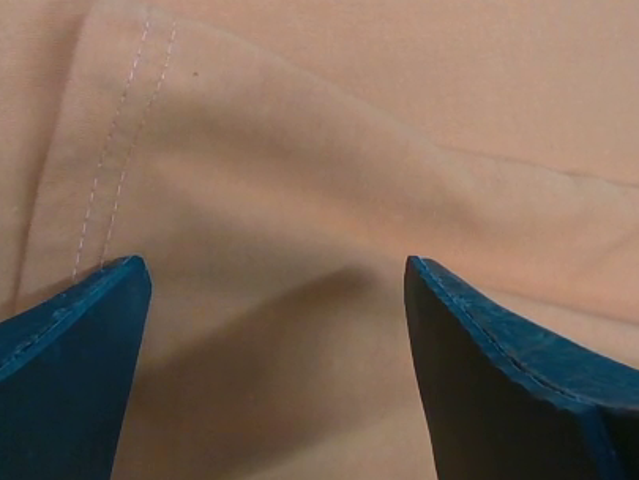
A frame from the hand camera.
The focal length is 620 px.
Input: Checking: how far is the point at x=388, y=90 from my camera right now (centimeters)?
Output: About 18.2 cm.
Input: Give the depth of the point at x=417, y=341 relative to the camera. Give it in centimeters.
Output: About 13.6 cm.
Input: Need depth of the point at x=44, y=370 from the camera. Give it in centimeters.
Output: About 9.1 cm.
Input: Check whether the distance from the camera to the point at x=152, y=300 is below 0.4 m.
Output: Yes.
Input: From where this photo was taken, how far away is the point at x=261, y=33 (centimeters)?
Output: About 16.7 cm.
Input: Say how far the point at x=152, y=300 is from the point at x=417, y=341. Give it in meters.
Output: About 0.066 m.
